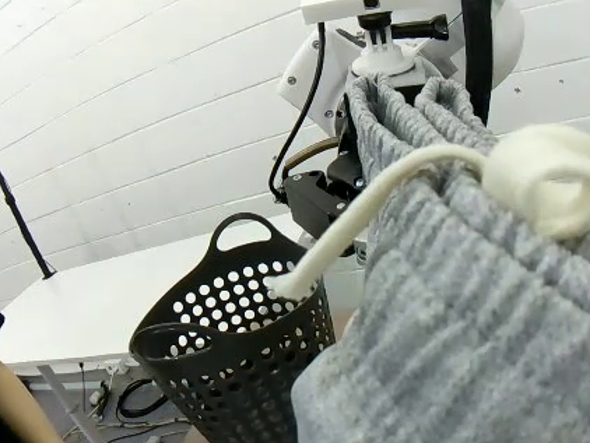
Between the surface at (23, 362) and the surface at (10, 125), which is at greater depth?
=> the surface at (10, 125)
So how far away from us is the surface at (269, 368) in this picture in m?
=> approximately 0.50 m
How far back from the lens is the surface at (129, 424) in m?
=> approximately 2.20 m
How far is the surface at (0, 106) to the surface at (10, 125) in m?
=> approximately 0.10 m
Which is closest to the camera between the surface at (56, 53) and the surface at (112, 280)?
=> the surface at (112, 280)
